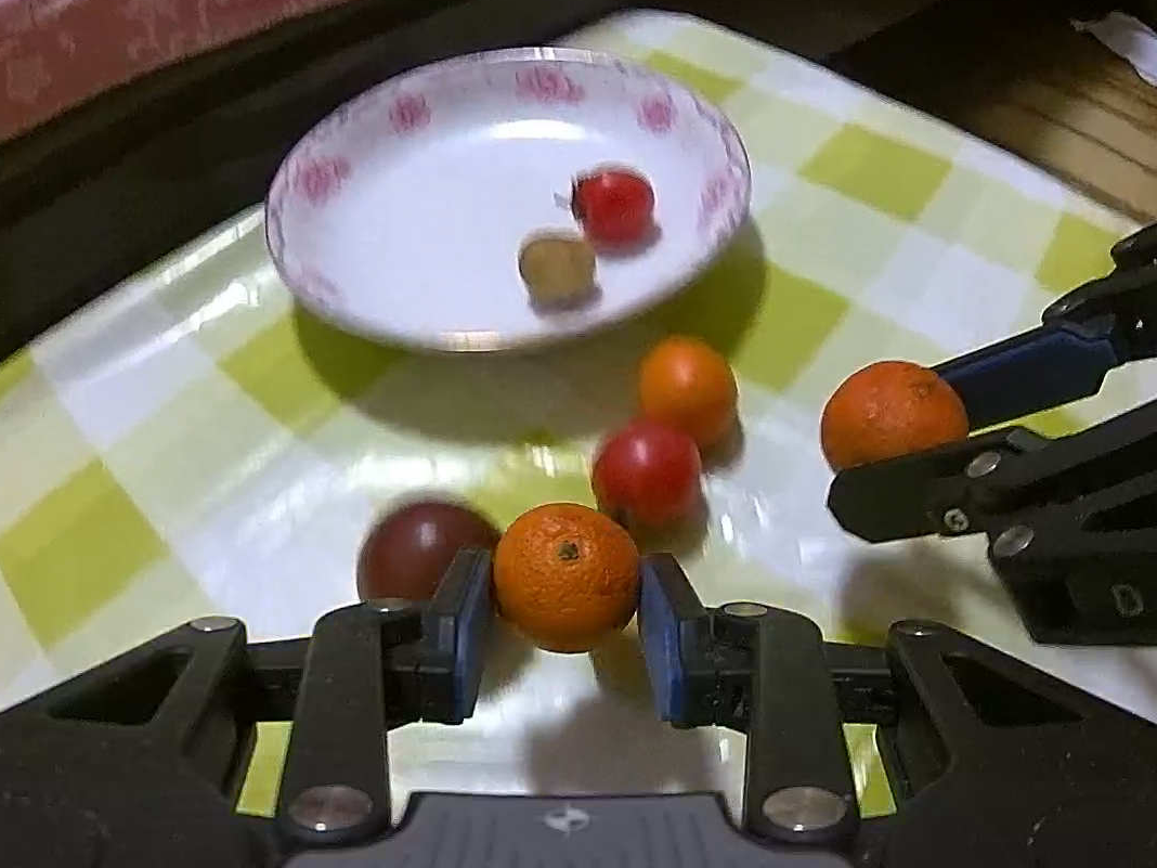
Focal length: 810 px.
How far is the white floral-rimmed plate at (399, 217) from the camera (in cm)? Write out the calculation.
Actual size ~ 17.7 cm
Opposite edges: (269, 247), (744, 152)
Apparent size = sqrt((744 - 269)**2 + (247 - 152)**2) = 484 px
Depth = focal length * actual size / apparent size = 810 * 17.7 / 484 = 29.6 cm
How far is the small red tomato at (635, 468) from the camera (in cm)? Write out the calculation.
Actual size ~ 3.0 cm
Opposite edges: (597, 456), (699, 490)
Apparent size = sqrt((699 - 597)**2 + (490 - 456)**2) = 108 px
Depth = focal length * actual size / apparent size = 810 * 3.0 / 108 = 22.5 cm
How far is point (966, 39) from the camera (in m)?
0.991
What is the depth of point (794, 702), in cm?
8.1
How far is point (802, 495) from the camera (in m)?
0.227
